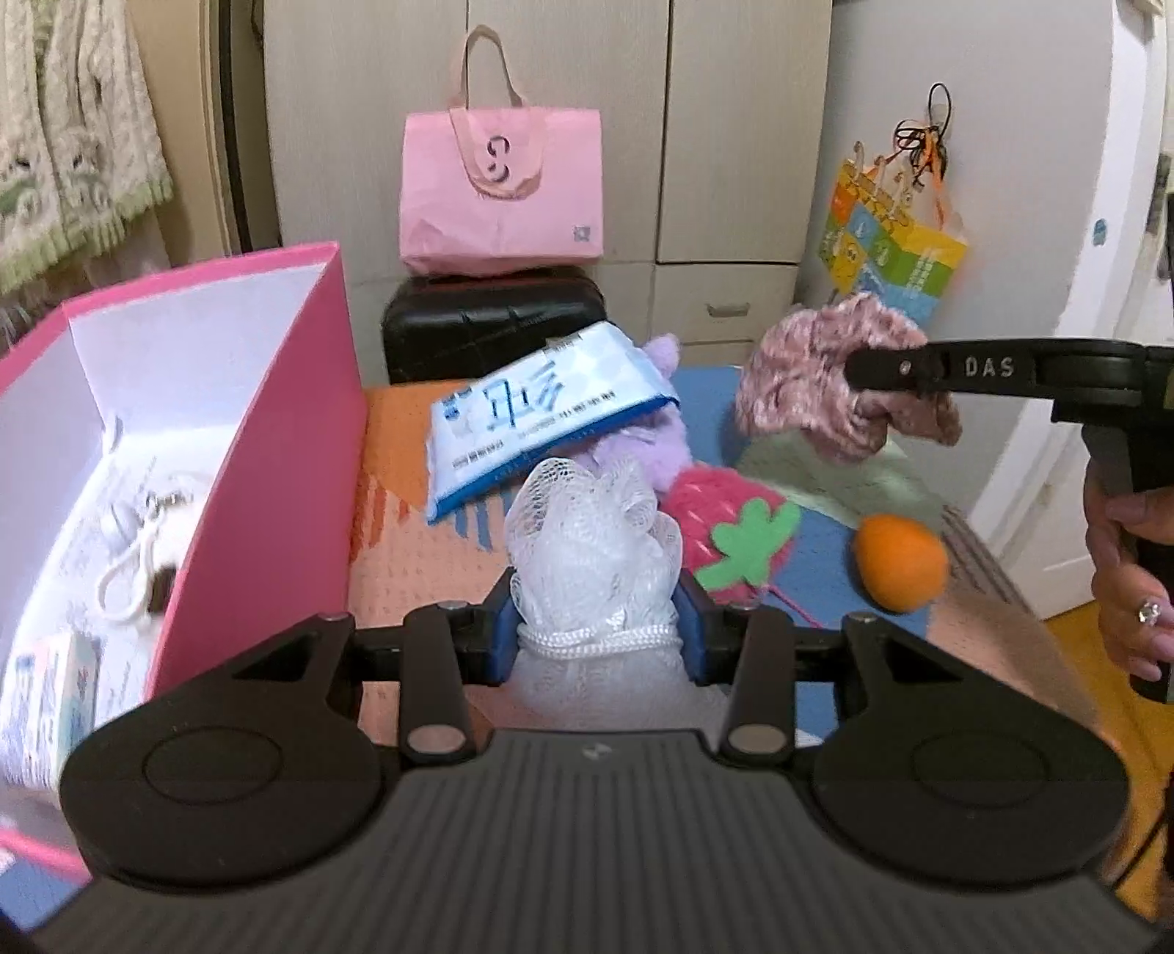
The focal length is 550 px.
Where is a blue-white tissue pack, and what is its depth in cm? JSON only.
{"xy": [588, 382], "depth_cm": 26.5}
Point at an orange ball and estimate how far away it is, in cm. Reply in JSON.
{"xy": [902, 561], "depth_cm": 20.4}
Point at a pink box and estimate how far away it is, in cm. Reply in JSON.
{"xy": [238, 352], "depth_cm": 26.6}
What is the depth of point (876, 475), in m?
0.30
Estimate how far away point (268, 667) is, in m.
0.07
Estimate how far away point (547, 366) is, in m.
0.28
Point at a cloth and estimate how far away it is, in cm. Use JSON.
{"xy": [792, 385], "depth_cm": 24.7}
